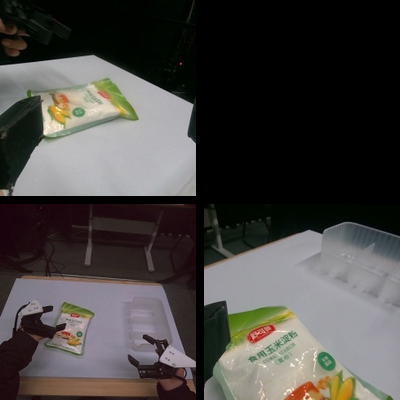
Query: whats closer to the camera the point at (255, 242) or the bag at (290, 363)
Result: The bag at (290, 363)
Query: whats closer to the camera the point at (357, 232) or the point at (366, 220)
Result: The point at (357, 232)
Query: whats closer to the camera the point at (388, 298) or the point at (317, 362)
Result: The point at (317, 362)
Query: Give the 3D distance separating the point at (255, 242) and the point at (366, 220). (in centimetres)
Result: 149.1 cm
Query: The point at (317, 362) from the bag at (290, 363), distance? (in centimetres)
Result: 3.3 cm
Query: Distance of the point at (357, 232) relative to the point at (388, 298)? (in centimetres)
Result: 20.5 cm
